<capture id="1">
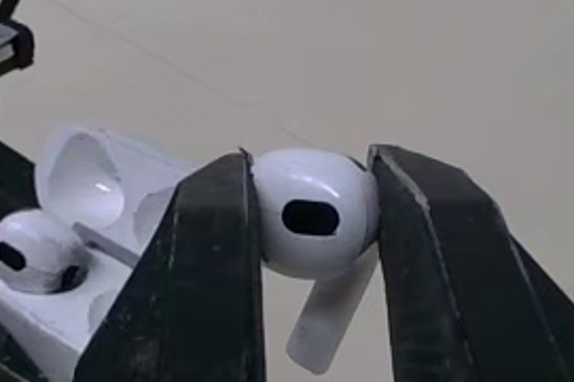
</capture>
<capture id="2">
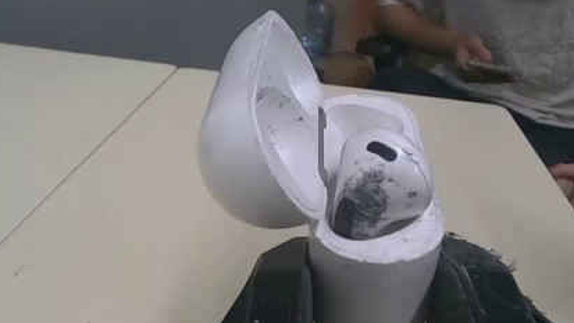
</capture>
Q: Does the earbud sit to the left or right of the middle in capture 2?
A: Right
